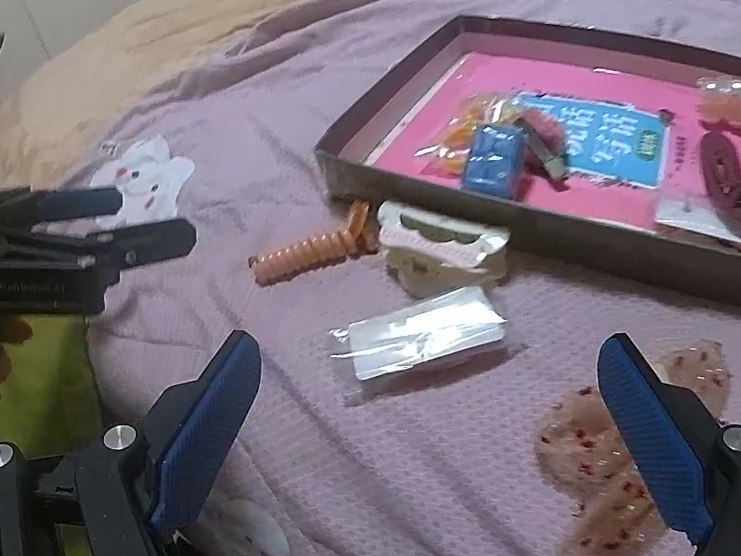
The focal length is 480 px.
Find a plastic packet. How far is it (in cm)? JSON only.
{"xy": [452, 328], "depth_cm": 21.7}
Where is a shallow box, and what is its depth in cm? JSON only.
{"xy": [637, 156], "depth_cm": 29.8}
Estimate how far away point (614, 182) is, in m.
0.29
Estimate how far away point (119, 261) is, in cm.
15.6
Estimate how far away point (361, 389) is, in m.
0.21
